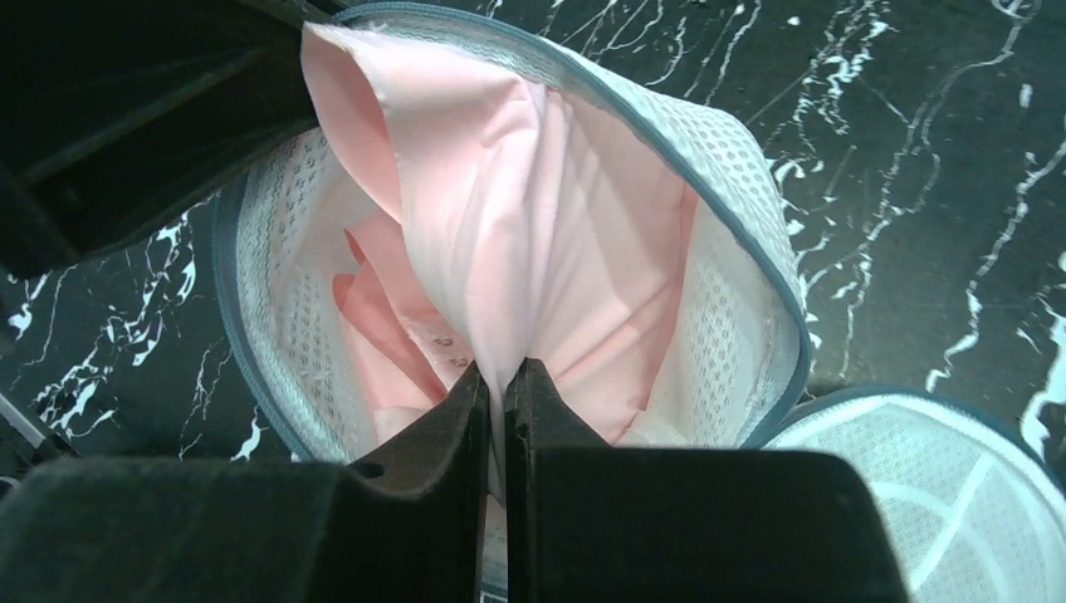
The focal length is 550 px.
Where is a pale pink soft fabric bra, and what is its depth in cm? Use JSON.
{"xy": [519, 245], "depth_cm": 12.8}
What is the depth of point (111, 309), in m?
0.36
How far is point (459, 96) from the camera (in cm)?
12.1
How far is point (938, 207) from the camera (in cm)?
23.4
